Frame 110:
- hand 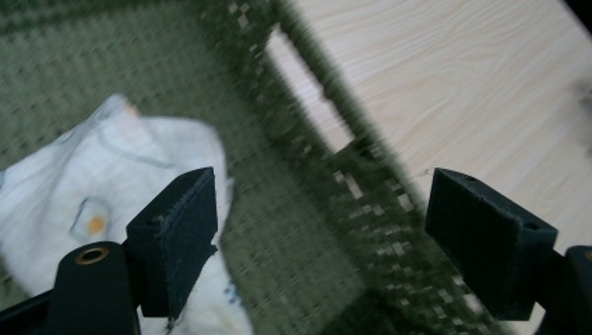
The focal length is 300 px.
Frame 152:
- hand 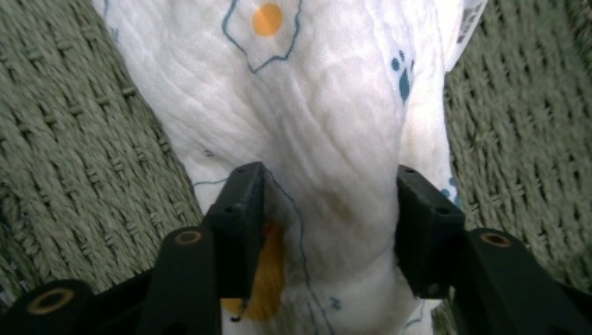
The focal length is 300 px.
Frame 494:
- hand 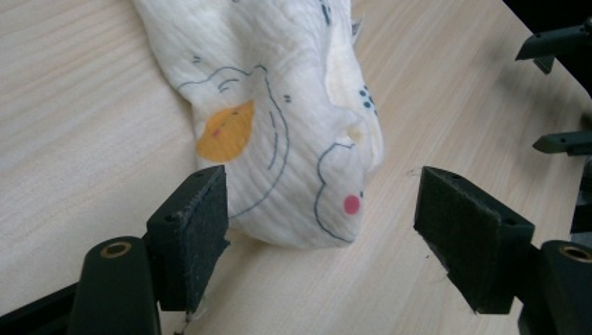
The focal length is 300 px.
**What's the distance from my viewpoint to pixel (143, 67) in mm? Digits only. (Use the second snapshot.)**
92

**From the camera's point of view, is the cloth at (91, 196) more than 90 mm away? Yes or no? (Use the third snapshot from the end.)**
yes

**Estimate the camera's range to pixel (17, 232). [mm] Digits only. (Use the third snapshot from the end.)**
168

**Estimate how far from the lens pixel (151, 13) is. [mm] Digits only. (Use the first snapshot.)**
253

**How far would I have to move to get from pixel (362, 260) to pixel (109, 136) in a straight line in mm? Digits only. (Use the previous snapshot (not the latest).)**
110

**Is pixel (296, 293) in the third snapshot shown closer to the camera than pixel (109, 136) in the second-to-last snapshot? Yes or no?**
no

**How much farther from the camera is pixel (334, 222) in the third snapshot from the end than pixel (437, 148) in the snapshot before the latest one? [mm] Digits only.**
134

